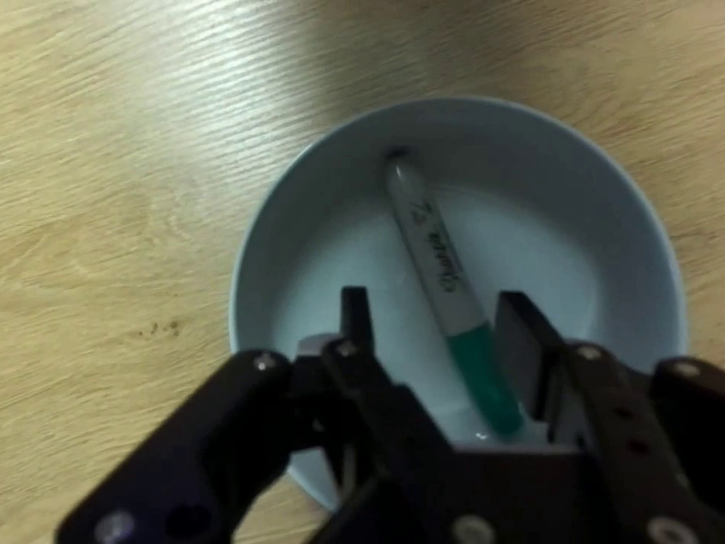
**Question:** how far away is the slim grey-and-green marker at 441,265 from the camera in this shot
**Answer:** 27.2cm

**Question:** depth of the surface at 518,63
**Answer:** 30.4cm

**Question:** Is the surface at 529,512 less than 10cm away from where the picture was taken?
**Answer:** yes

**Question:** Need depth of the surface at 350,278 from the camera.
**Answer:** 29.2cm

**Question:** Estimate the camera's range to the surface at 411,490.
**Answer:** 7.6cm

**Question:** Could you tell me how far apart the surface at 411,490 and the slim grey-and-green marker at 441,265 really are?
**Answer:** 20.1cm

